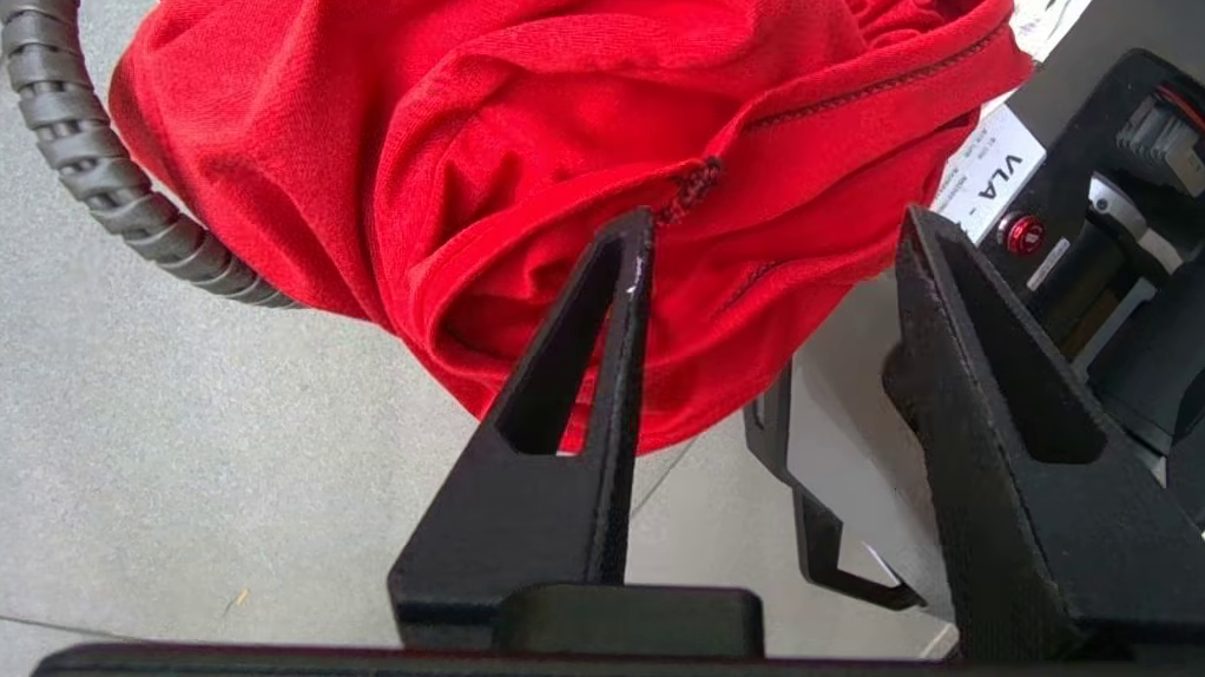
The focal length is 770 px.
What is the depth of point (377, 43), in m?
0.15
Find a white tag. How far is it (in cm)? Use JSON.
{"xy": [993, 165], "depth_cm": 43.4}
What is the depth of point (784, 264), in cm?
19.5
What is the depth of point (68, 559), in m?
0.57
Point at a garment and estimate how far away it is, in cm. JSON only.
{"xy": [500, 35], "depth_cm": 14.4}
